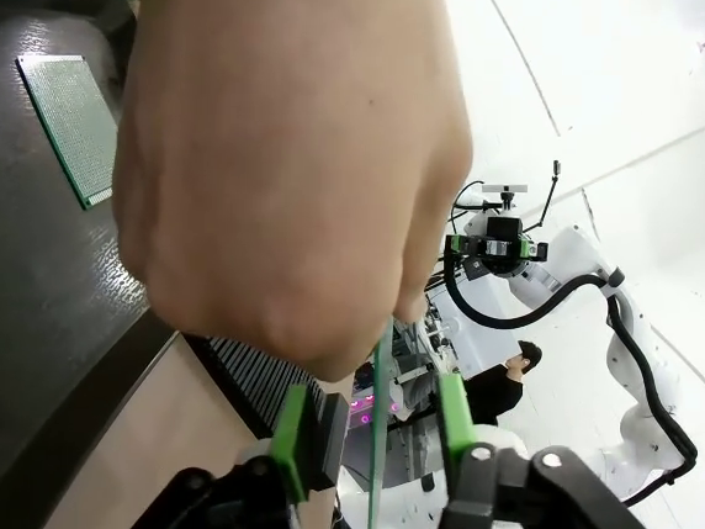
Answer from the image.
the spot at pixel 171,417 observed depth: 15.0 inches
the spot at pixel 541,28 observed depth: 138.0 inches
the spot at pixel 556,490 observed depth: 3.5 inches
